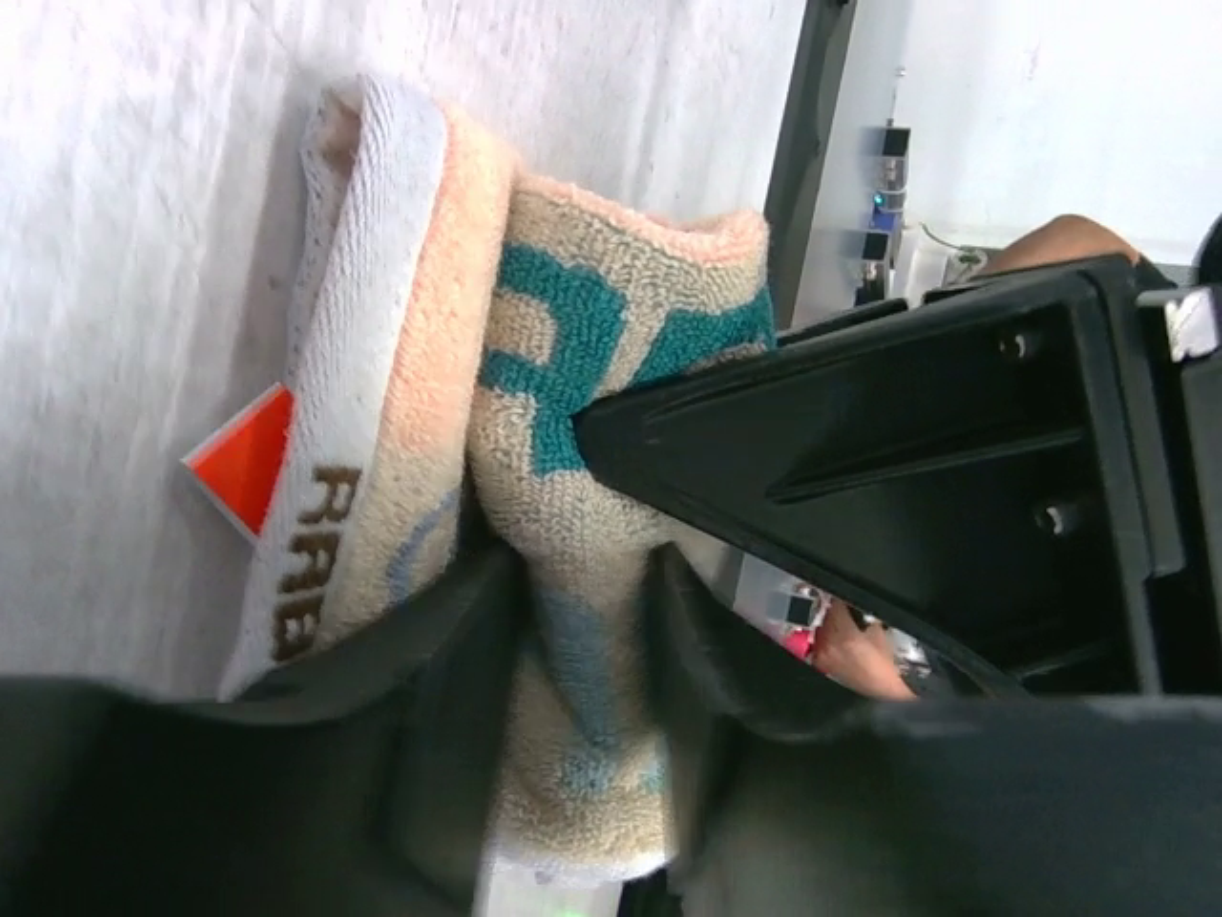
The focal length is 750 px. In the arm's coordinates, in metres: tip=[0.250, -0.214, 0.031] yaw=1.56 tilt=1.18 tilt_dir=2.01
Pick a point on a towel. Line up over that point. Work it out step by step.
Towel: pixel (455, 329)
Going straight down, the gripper lands at: (479, 526)
Offset right in the picture ≈ -0.025 m
Offset up in the picture ≈ 0.052 m
Picture right, in the arm's axes = (cos(yaw), sin(yaw)) = (cos(1.56), sin(1.56)) = (0.011, 1.000)
Picture up, in the arm's axes = (-sin(yaw), cos(yaw)) = (-1.000, 0.011)
Move = offset right * picture right + offset up * picture up = -0.025 * (0.011, 1.000) + 0.052 * (-1.000, 0.011) = (-0.052, -0.024) m
Target = tip + move = (0.250, -0.214) + (-0.052, -0.024) = (0.198, -0.238) m
Length of the move = sqrt((-0.052)^2 + (-0.024)^2) = 0.057 m
Lined up to begin with (within 0.02 m)? 0.057 >= 0.02, so no
